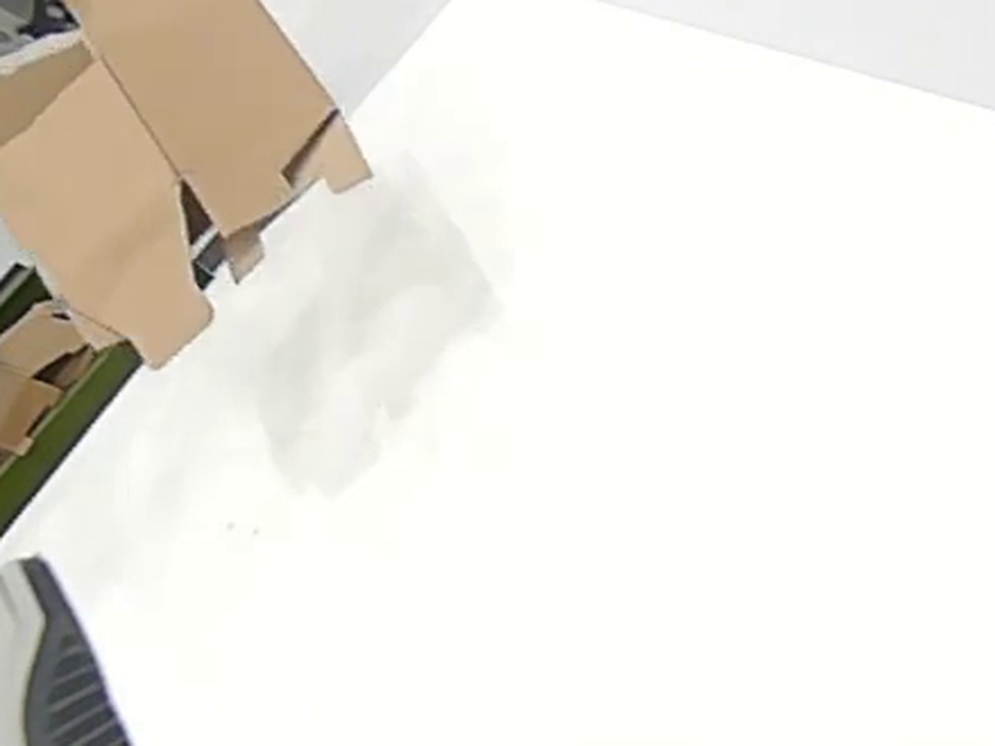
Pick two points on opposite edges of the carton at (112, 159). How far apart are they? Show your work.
True size ≈ 15.4 cm
Edges: (20, 246), (265, 17)
Apparent size = √((265 − 20)² + (246 − 17)²) = 335 px
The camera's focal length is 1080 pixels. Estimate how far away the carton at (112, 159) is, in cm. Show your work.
Distance = focal length × true size / apparent size = 1080 × 15.4 / 335 = 49.6 cm
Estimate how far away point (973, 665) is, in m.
0.333
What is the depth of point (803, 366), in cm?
42.4
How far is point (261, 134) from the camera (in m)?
0.485
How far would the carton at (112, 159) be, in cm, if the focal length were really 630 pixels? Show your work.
Distance = focal length × true size / apparent size = 630 × 15.4 / 335 = 29.0 cm
